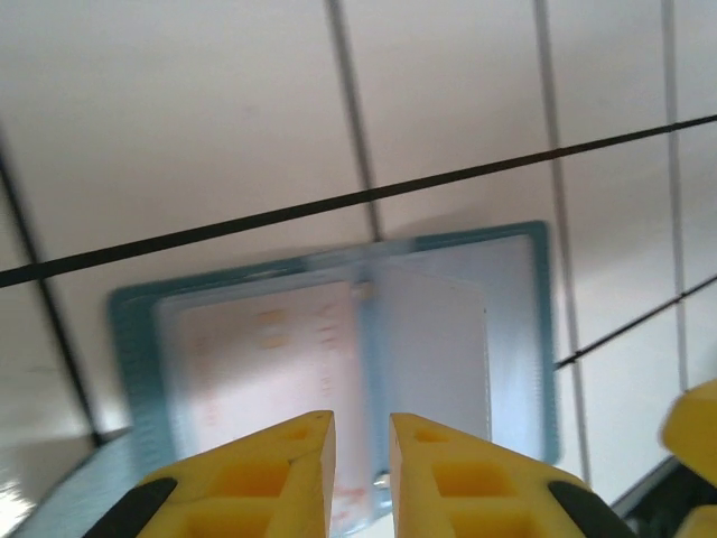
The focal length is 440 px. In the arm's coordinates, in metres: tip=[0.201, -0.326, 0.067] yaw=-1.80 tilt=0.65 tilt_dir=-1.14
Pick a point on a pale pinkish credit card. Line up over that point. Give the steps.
Pale pinkish credit card: at (258, 359)
Going straight down, the gripper lands at: (274, 367)
Error right in the picture ~ -0.005 m
Error up in the picture ~ 0.003 m
Picture right, in the arm's axes = (cos(yaw), sin(yaw)) = (cos(-1.80), sin(-1.80)) = (-0.227, -0.974)
Picture up, in the arm's axes = (-sin(yaw), cos(yaw)) = (0.974, -0.227)
Move = error right * picture right + error up * picture up = -0.005 * (-0.227, -0.974) + 0.003 * (0.974, -0.227) = (0.004, 0.004) m
New position = tip + move = (0.201, -0.326) + (0.004, 0.004) = (0.205, -0.322) m
Distance to move = sqrt(0.004**2 + 0.004**2) = 0.006 m
Already lined up (within 0.02 m)? 0.006 < 0.02, so yes
